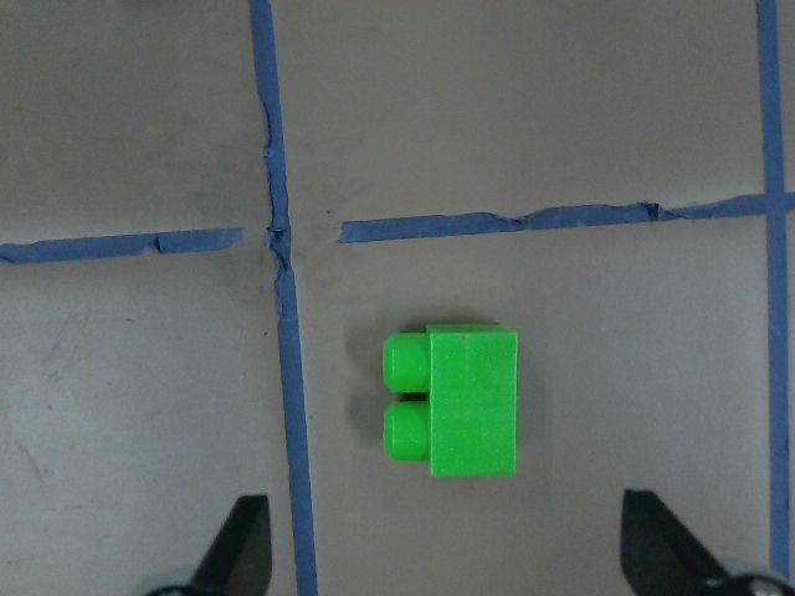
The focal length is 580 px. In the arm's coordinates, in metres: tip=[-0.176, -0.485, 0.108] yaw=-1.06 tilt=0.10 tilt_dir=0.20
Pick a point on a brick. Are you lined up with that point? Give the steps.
Brick: pixel (454, 400)
Going straight down, the gripper lands at: (422, 428)
Gap right in the picture ≈ 0.013 m
Gap up in the picture ≈ 0.013 m
Picture right, in the arm's axes = (cos(yaw), sin(yaw)) = (cos(-1.06), sin(-1.06)) = (0.489, -0.872)
Picture up, in the arm's axes = (-sin(yaw), cos(yaw)) = (0.872, 0.489)
Move = gap right * picture right + gap up * picture up = 0.013 * (0.489, -0.872) + 0.013 * (0.872, 0.489) = (0.018, -0.005) m
Goal = tip + move = (-0.176, -0.485) + (0.018, -0.005) = (-0.158, -0.490) m
Length of the move = sqrt(0.018^2 + (-0.005)^2) = 0.019 m
Lined up (within 0.02 m)? 0.019 < 0.02, so yes
